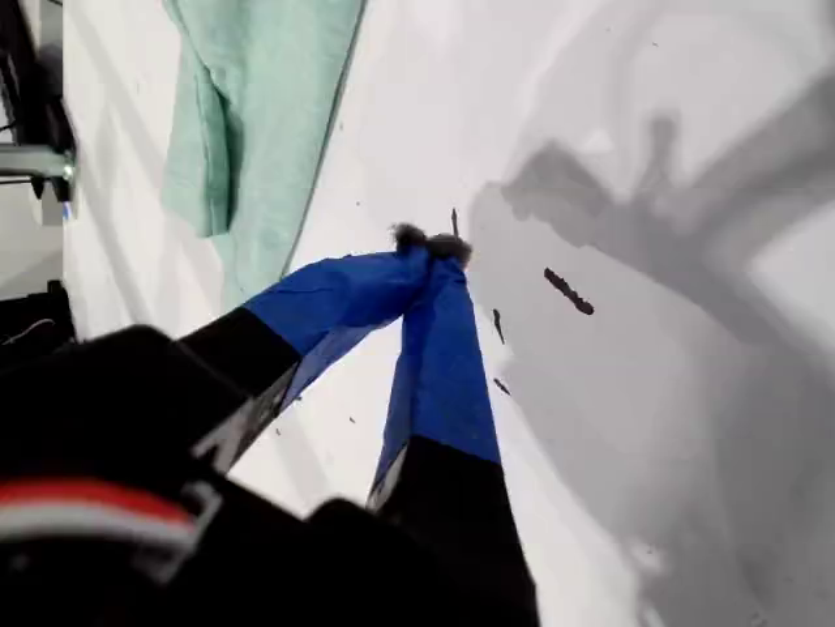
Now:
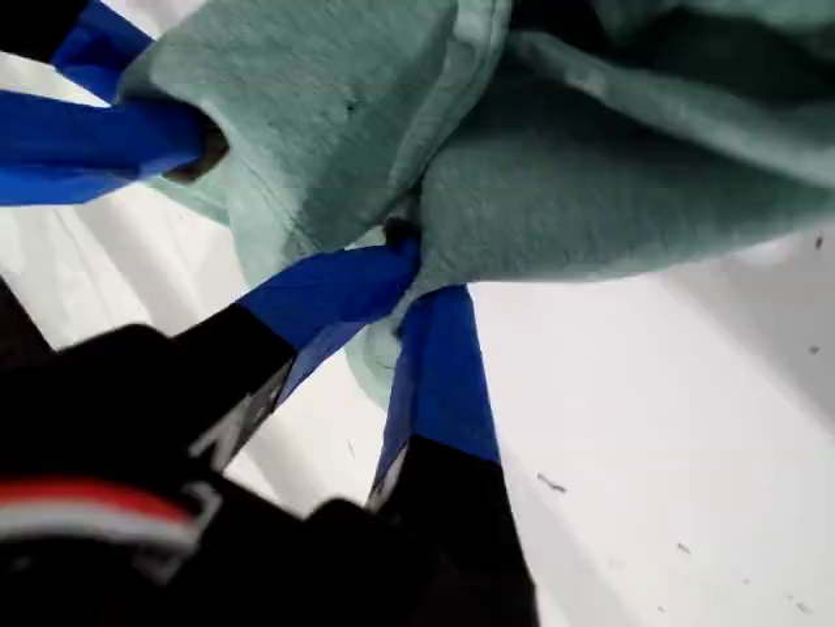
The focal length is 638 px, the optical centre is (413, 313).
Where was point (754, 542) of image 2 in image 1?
[385, 401]
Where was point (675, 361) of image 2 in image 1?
[324, 238]
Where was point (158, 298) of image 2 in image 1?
[114, 315]
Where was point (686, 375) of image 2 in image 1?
[330, 249]
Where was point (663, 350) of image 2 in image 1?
[317, 231]
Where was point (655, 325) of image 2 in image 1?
[311, 211]
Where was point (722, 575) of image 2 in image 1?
[377, 449]
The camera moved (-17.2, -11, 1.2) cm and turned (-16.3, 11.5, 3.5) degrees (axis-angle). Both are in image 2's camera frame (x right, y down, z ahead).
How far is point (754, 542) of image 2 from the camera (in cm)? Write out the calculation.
Same point in image 1: (385, 401)
Lens distortion: small
With the camera's turn undone = (385, 401) rotated by (16.3, -11.5, -3.5) degrees = (253, 223)
Parallax in x = 253 - 754 = -501 px
Pixels from centre = 253 - 413 = -160 px
Depth = (focal length * move right - pixels from centre * move ahead) / parallax = (638 * (-17.2) - (-160) * 1.2) / (-501) = (-10973.6 - (-192)) / (-501) = -10781.6 / (-501) = 21.5 cm
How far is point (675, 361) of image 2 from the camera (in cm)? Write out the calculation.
Same point in image 1: (324, 238)
Lens distortion: small
With the camera's turn undone = (324, 238) rotated by (16.3, -11.5, -3.5) degrees = (163, 43)
Parallax in x = 163 - 675 = -512 px
Pixels from centre = 163 - 413 = -250 px
Depth = (focal length * move right - pixels from centre * move ahead) / parallax = (638 * (-17.2) - (-250) * 1.2) / (-512) = (-10973.6 - (-300)) / (-512) = -10673.6 / (-512) = 20.8 cm
